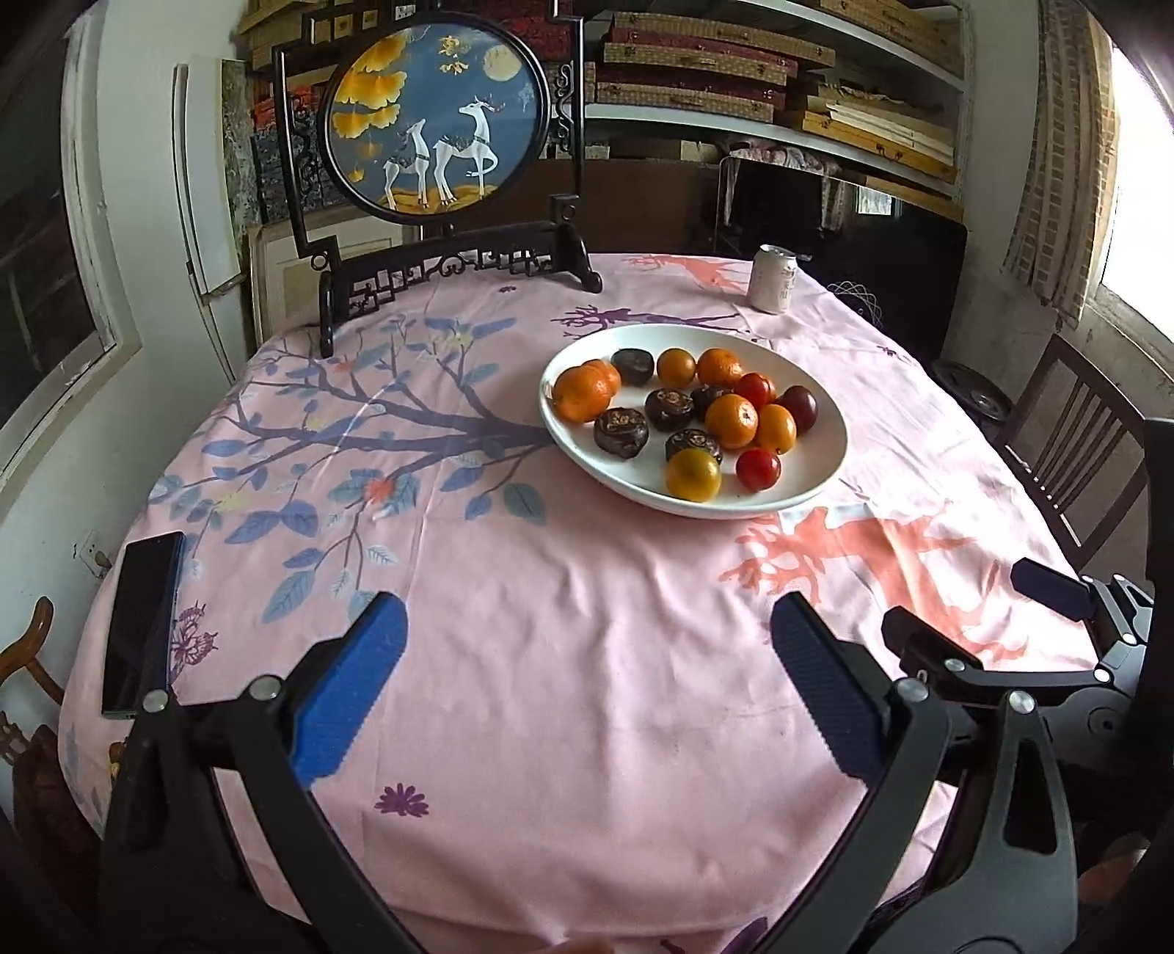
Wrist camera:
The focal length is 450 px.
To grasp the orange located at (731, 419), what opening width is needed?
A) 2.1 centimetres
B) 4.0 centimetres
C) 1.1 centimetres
B)
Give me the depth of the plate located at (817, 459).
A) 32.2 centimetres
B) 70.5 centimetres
A)
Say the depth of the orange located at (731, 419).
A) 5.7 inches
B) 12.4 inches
B)
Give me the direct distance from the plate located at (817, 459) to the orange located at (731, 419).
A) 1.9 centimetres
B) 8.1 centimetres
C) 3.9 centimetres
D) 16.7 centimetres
B)
